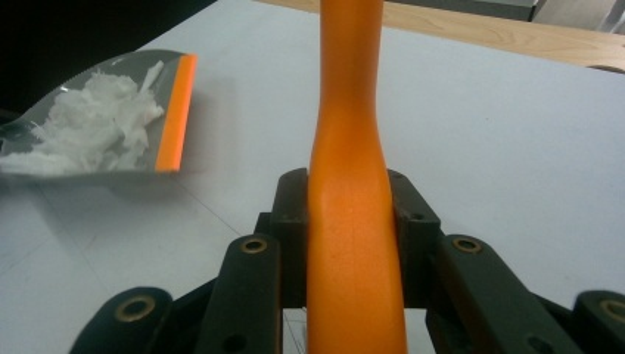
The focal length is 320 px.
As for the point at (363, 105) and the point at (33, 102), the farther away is the point at (33, 102).
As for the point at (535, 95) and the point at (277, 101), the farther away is the point at (277, 101).
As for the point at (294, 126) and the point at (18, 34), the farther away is the point at (18, 34).
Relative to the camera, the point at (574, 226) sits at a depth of 19.7 cm.
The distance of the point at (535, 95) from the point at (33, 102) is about 58.2 cm.
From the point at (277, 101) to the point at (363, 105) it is 25.0 cm.
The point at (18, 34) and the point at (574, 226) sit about 58.2 cm from each other.
